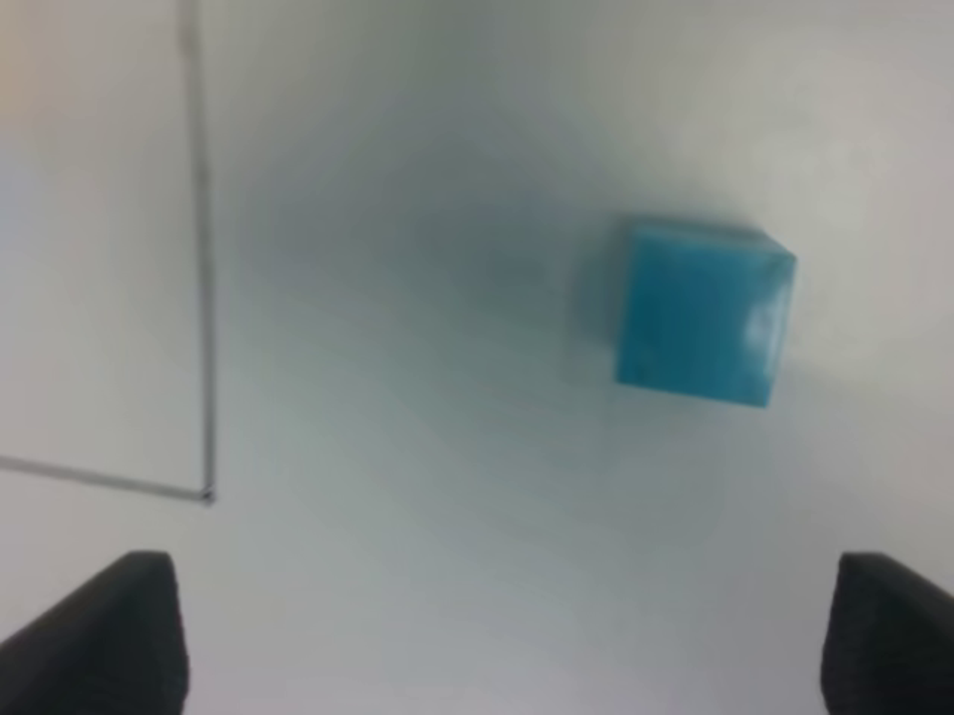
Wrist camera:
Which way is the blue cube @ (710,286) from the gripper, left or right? right
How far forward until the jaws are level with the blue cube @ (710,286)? 14.4 cm
